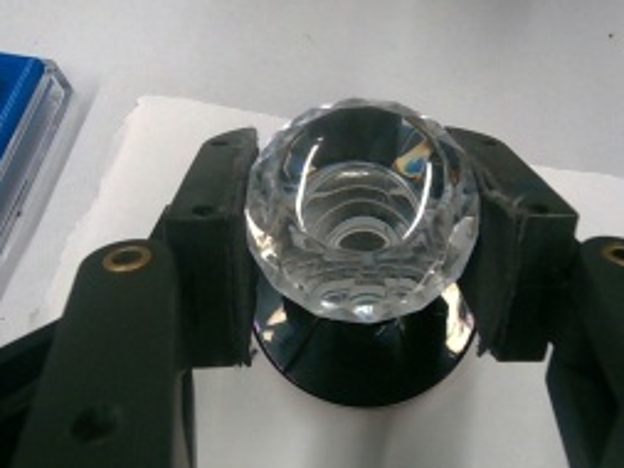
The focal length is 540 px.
The camera is separated from the spot at pixel <23, 301> by 0.14 metres.
distance from the spot at pixel <519, 151> to the spot at pixel <479, 13> is roughly 0.05 metres
Given the spot at pixel <420, 434> and the spot at pixel <519, 151>, the farther one from the lens is the spot at pixel <519, 151>.
In terms of distance to the camera, between the spot at pixel <437, 67> and the spot at pixel <146, 427> the larger belongs to the spot at pixel <437, 67>.
